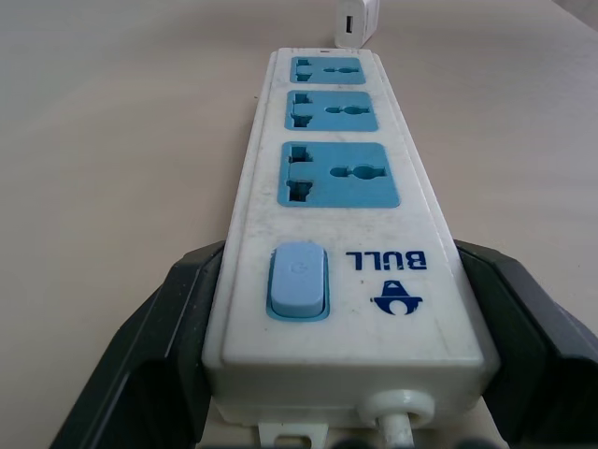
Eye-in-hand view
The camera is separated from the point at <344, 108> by 14.3 cm.
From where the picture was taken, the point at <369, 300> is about 7.6 cm away.
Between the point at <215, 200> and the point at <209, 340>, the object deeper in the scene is the point at <215, 200>.
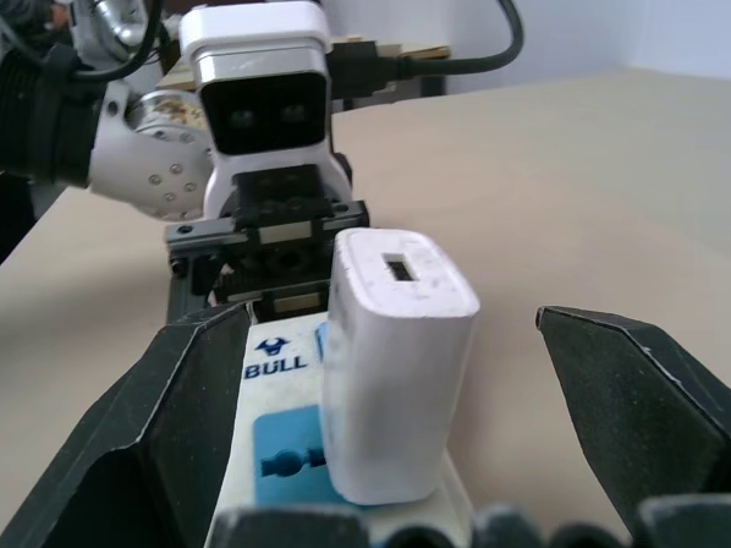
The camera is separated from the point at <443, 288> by 9.2 cm.
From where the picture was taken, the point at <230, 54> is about 14.6 cm away.
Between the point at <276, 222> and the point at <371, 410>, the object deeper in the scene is the point at <276, 222>.
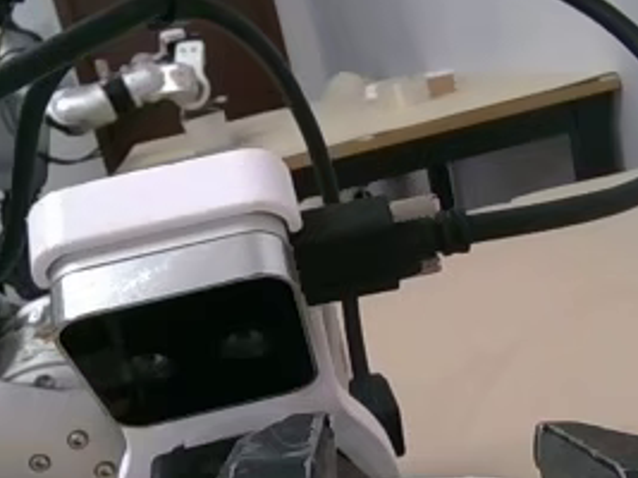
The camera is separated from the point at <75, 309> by 15.9 cm.
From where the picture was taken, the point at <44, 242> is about 16.6 cm away.
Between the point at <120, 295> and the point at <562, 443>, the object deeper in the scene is the point at <120, 295>.
